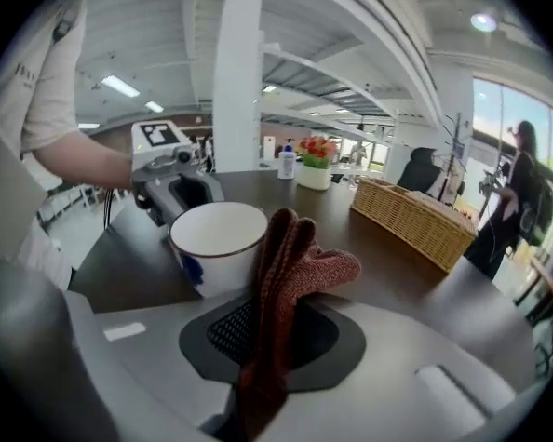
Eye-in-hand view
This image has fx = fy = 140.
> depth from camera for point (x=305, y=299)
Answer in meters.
Maybe 0.080 m.
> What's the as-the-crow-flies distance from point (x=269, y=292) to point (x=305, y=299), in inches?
Roughly 0.9 in.
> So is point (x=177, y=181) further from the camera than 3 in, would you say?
Yes.
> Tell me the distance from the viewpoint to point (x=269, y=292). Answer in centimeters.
I'd estimate 8.4 cm.
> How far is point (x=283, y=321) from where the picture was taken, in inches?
That's 3.1 in.
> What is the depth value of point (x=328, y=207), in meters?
Approximately 0.371 m.
